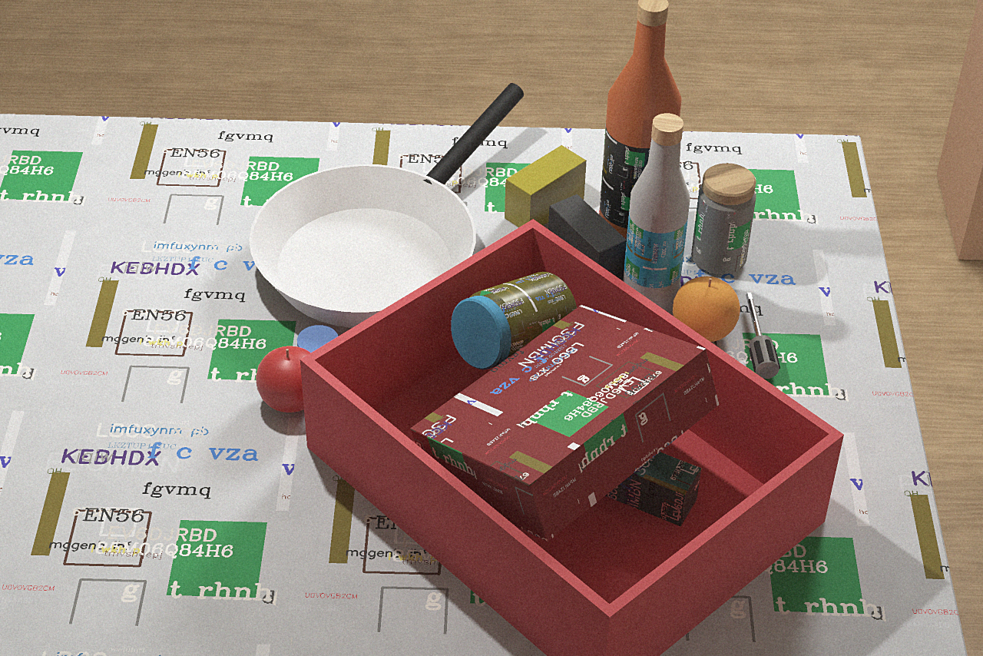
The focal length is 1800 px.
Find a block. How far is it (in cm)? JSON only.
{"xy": [544, 186], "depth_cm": 195.7}
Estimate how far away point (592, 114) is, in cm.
346.3
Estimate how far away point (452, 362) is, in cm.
183.5
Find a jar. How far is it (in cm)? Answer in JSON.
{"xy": [508, 317], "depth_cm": 168.2}
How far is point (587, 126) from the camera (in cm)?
343.6
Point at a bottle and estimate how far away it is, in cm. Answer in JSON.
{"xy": [658, 217], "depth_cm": 180.0}
